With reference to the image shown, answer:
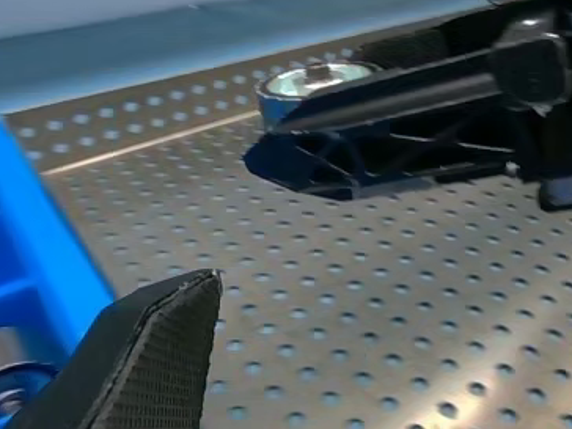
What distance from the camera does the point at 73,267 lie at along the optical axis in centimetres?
20.7

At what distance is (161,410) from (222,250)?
21.7 cm

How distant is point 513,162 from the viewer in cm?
12.5

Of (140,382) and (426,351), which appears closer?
(140,382)

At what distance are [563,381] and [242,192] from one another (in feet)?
0.608

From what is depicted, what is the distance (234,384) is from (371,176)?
0.111 meters

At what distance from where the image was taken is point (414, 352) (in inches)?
9.45

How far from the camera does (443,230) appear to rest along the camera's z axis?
303 millimetres

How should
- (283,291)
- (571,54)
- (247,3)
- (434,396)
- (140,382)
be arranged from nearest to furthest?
(140,382) → (571,54) → (434,396) → (283,291) → (247,3)

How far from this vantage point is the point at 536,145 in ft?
0.395

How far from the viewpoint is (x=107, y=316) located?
84mm

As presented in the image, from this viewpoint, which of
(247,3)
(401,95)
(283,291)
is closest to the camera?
(401,95)

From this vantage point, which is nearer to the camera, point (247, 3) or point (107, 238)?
point (107, 238)

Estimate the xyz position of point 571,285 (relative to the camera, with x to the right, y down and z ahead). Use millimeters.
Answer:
(129, 32, 267)

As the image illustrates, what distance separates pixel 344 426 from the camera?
0.214 metres

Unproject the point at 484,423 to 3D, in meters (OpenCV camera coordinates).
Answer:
(0.069, 0.073, 0.211)

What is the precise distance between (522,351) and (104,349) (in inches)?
7.90

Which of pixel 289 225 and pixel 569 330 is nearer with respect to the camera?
pixel 569 330

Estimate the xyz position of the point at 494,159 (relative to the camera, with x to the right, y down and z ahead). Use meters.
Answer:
(0.044, -0.012, 0.127)

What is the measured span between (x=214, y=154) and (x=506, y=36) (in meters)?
0.267

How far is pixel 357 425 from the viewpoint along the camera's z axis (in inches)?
8.47

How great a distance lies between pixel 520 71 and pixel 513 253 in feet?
0.639

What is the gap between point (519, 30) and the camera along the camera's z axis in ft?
0.368
